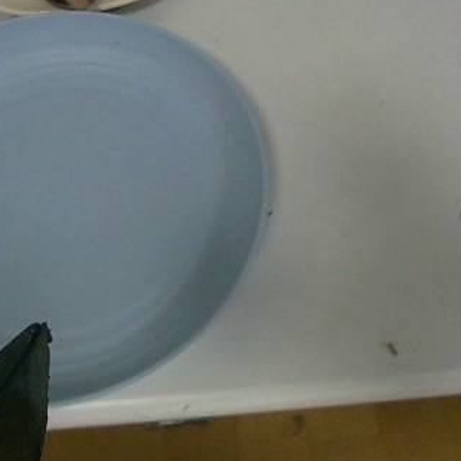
Does the right half of the photo contain more or less of the blue plate located at (61, 173) than the left half?
Answer: less
If you ran np.flipud on the photo, which side would the blue plate located at (61, 173) appear on, left or right?
Answer: left
